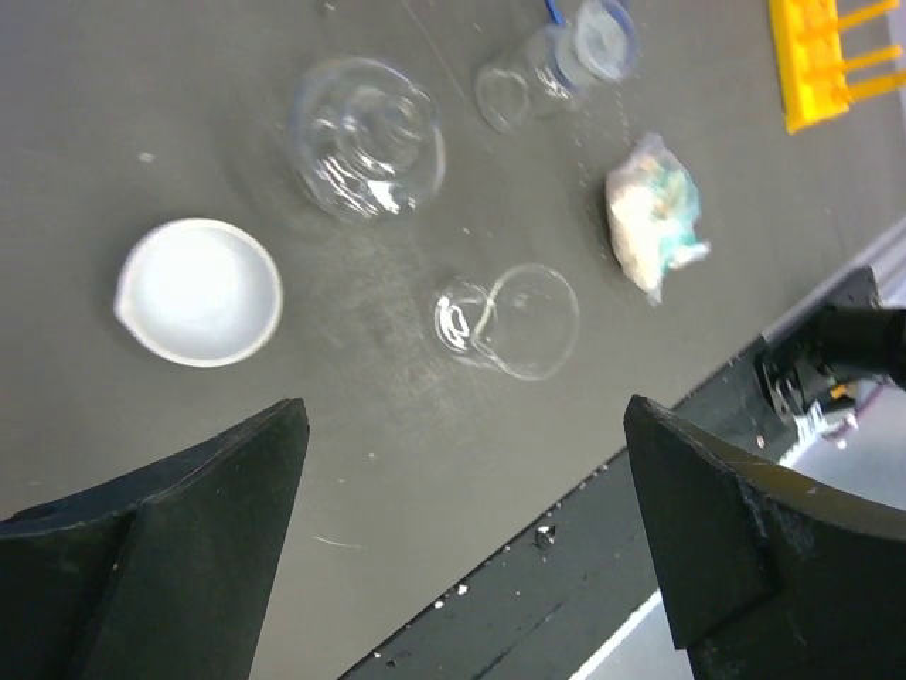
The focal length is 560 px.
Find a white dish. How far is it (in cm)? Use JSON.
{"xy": [200, 291], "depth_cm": 24.7}
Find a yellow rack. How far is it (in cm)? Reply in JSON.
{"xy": [835, 58], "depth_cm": 48.9}
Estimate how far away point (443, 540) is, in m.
0.336
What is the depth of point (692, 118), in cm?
42.7
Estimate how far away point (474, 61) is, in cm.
33.0
